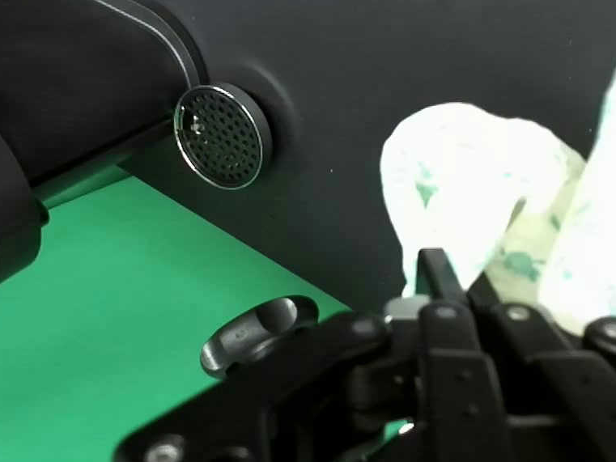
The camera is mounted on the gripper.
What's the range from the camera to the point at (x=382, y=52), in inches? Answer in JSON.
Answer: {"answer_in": 16.7}
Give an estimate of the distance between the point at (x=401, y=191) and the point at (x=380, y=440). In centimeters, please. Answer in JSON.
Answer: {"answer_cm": 8.9}
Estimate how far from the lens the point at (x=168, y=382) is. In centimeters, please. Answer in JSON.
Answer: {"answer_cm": 67.5}
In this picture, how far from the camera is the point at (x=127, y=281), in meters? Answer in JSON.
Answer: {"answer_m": 0.781}
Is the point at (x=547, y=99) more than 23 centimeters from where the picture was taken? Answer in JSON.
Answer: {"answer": true}
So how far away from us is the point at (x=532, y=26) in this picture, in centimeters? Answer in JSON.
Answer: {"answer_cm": 36.5}
